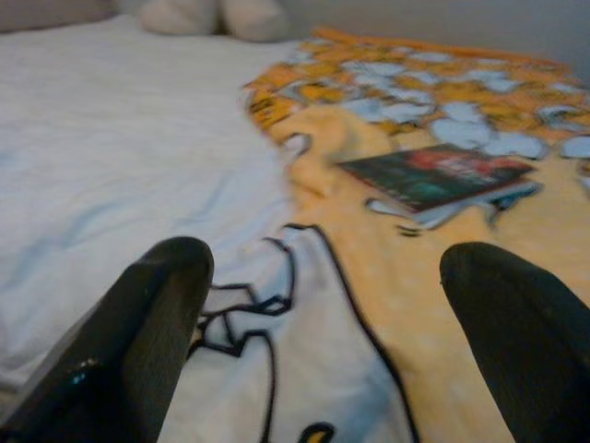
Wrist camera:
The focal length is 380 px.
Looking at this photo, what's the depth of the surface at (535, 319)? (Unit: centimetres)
Approximately 6.7 cm.
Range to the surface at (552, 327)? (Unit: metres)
I'd say 0.063 m.
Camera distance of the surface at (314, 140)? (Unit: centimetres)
I'd estimate 47.6 cm.
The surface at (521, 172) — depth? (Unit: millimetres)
430 mm, roughly.
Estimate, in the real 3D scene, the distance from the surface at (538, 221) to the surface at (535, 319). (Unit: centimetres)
~38.9 cm
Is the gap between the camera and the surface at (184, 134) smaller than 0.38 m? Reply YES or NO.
NO
